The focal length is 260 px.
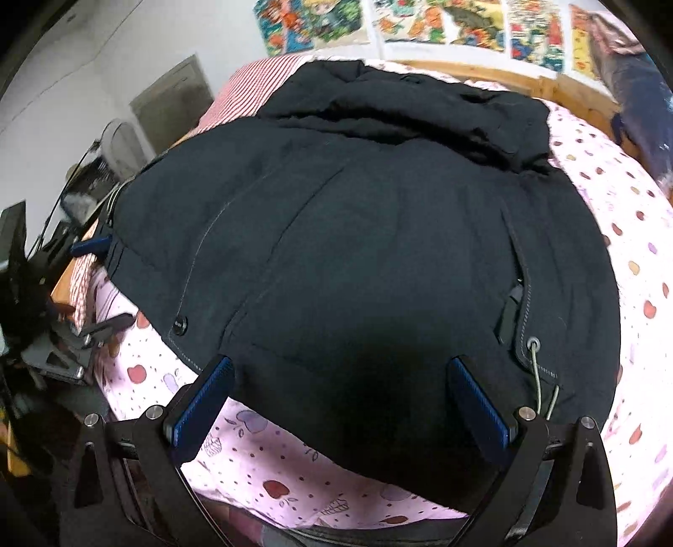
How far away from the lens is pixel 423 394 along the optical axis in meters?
0.10

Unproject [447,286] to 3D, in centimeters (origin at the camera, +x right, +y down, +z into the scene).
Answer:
(5.6, 0.2, 12.9)

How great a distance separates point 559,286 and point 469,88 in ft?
1.29

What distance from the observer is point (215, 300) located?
5.49 inches

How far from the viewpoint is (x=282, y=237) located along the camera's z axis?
15.0 cm

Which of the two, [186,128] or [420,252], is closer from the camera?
[420,252]

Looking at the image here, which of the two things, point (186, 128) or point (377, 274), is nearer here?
point (377, 274)

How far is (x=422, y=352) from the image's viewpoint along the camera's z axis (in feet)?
0.37

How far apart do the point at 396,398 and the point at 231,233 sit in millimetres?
136

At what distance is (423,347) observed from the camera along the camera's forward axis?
0.377 feet

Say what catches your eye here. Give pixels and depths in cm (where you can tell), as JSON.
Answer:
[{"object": "drawcord", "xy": [538, 382]}, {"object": "jacket", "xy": [357, 231], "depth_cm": 14.8}]

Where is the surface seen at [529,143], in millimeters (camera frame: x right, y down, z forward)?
(221, -165, 212)

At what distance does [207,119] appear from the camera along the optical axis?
42.5cm

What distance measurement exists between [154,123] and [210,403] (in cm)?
228.0

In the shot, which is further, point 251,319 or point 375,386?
point 251,319

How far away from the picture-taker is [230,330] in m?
0.13

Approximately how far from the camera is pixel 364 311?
0.414ft

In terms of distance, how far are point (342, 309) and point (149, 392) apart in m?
0.16
